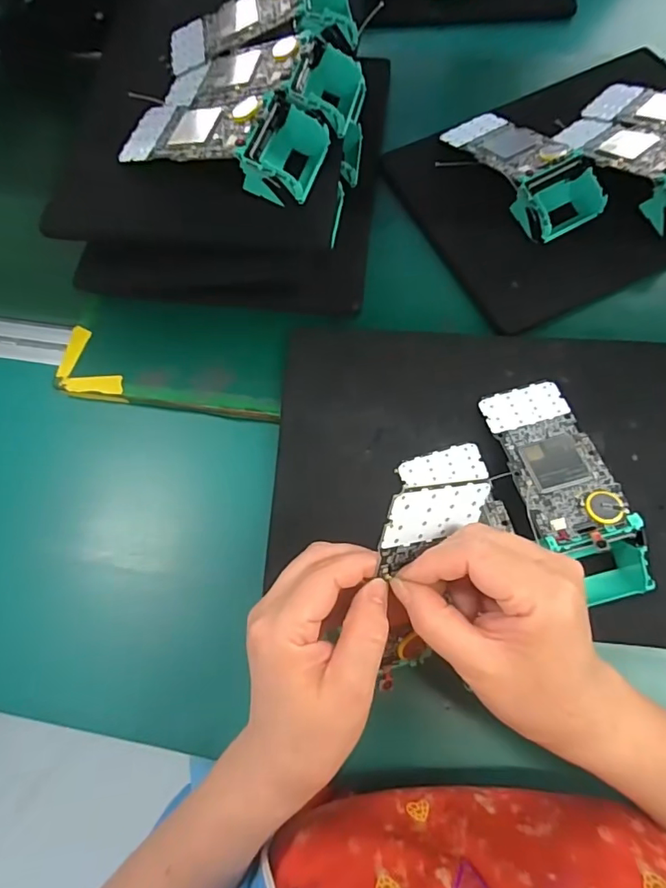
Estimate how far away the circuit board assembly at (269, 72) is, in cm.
43.8
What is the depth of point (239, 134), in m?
0.393
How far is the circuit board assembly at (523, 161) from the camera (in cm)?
49.3
